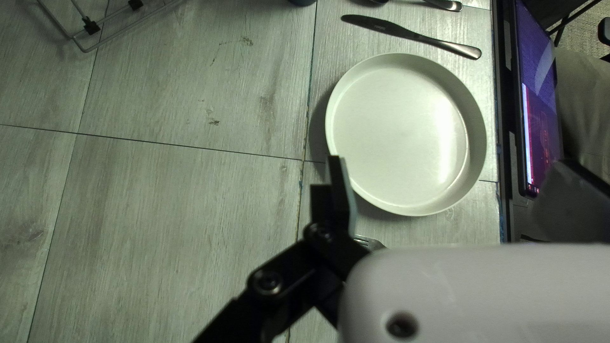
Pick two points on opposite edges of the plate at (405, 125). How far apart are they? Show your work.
Real size: about 25.2 cm
Edge pixels: (361, 61), (453, 205)
Size in pixels = sqrt((453 - 361)^2 + (205 - 61)^2) = 171 px
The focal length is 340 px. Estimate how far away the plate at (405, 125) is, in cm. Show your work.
Depth = focal length * real size / size in pixels = 340 * 25.2 / 171 = 50.1 cm
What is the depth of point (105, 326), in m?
0.419
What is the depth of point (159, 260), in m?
0.443
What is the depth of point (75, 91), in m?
0.476
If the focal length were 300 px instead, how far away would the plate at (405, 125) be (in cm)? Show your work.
Depth = focal length * real size / size in pixels = 300 * 25.2 / 171 = 44.2 cm
